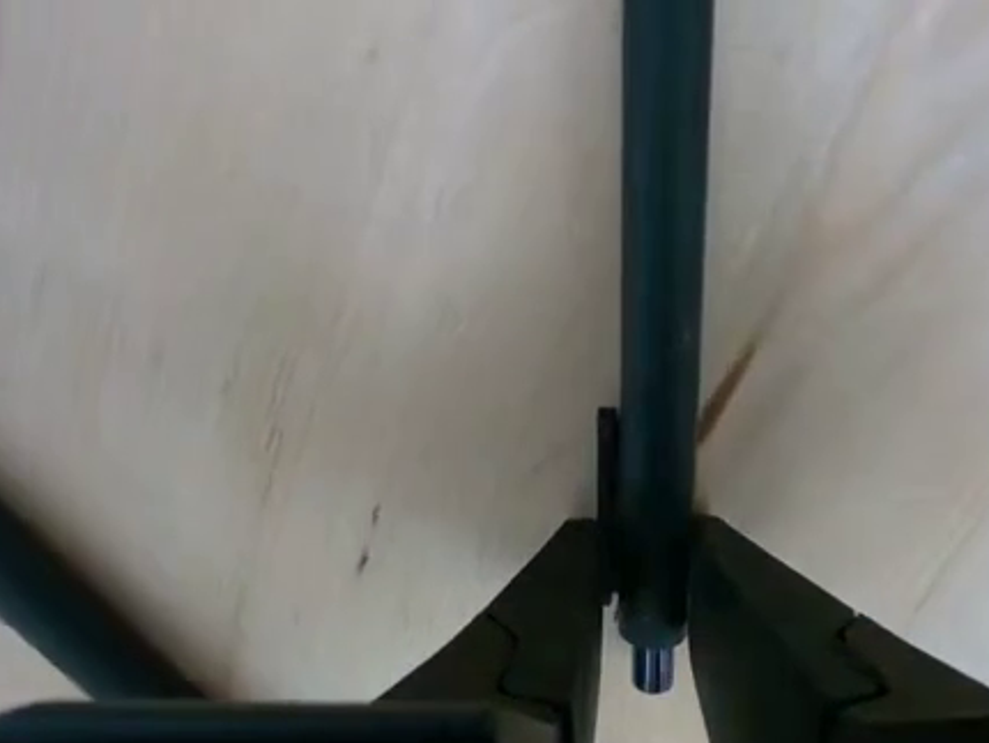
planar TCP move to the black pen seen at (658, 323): right: 0.1 in and up: 1.4 in
